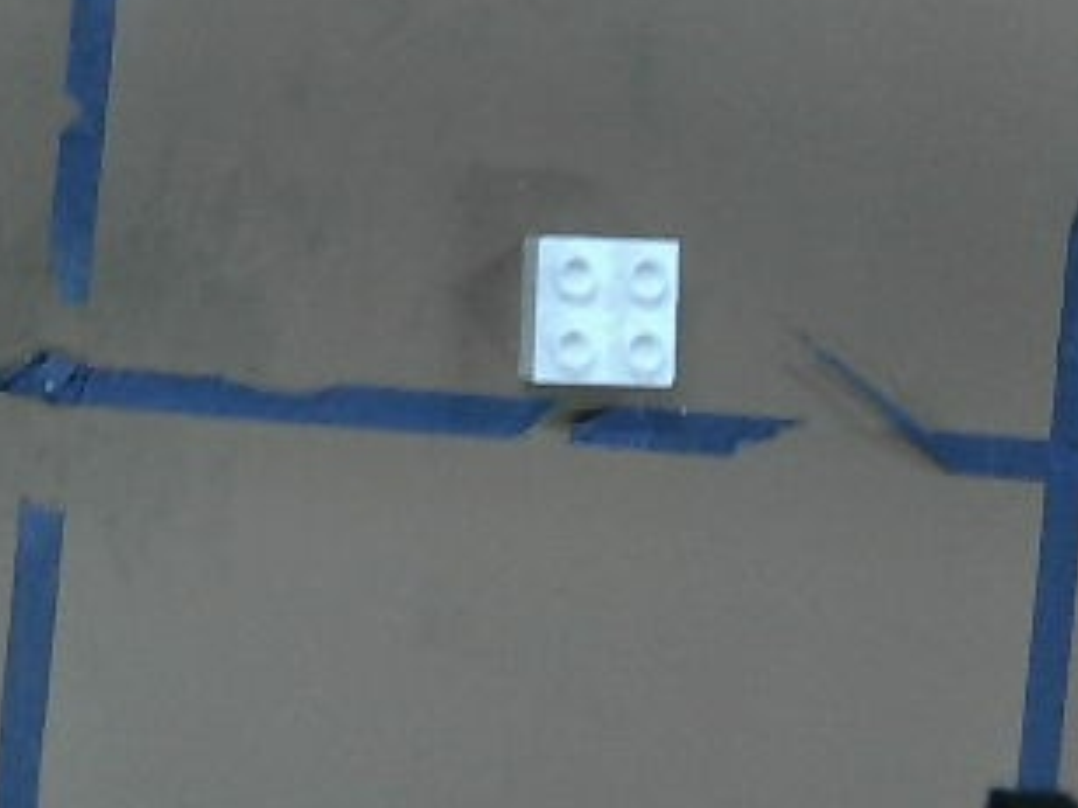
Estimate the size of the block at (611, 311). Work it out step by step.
Actual size ~ 3.4 cm
Endpoints: (523, 311), (677, 311)
Size in the image = 677 - 523 = 154 px
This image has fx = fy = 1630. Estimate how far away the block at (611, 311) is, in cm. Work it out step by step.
Distance from the camera = focal length * actual size / size in the image = 1630 * 3.4 / 154 = 36.0 cm
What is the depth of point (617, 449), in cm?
38.1
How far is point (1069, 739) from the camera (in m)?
0.390
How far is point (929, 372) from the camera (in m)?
0.387
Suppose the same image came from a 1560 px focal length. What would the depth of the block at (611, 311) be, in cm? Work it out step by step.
Distance from the camera = focal length * actual size / size in the image = 1560 * 3.4 / 154 = 34.4 cm
